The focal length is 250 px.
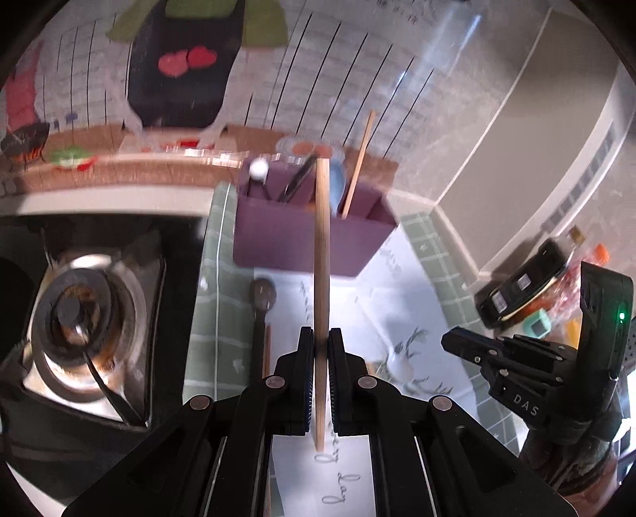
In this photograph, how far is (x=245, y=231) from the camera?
9.95 inches

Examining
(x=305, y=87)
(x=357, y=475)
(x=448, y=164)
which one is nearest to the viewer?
(x=357, y=475)

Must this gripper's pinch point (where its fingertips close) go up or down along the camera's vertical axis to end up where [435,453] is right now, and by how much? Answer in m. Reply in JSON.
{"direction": "down", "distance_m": 0.018}

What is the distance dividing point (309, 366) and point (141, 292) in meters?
0.234

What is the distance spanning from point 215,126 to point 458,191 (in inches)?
18.91

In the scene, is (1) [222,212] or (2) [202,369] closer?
(2) [202,369]

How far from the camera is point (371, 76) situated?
0.272 m

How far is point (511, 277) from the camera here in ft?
1.136

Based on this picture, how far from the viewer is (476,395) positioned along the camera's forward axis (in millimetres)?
283

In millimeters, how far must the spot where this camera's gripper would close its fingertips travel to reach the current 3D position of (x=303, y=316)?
160

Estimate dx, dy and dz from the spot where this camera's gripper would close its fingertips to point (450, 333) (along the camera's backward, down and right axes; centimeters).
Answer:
(-4.7, 1.9, 10.9)

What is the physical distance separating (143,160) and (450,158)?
56.6 cm

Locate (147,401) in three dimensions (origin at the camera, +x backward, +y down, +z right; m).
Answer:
(-0.160, 0.124, -0.159)

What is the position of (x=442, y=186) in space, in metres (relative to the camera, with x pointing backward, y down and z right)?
(-0.467, -0.181, 0.270)

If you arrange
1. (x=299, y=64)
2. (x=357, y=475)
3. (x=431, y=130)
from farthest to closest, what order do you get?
(x=431, y=130)
(x=299, y=64)
(x=357, y=475)

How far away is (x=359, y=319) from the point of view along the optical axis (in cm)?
31.2

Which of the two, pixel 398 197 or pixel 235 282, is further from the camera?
pixel 398 197

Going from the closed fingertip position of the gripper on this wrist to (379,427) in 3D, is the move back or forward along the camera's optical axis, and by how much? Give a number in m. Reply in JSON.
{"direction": "back", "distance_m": 0.073}

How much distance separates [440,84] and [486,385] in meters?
0.501

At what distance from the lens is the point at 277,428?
6.6cm

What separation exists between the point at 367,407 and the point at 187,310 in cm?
23.0

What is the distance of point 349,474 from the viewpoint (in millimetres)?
182

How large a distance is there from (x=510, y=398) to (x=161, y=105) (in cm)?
48.7

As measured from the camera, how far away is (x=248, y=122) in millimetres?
306

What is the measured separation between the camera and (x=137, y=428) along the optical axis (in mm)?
141

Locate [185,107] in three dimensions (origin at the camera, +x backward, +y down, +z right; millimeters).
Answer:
(-258, -234, -193)
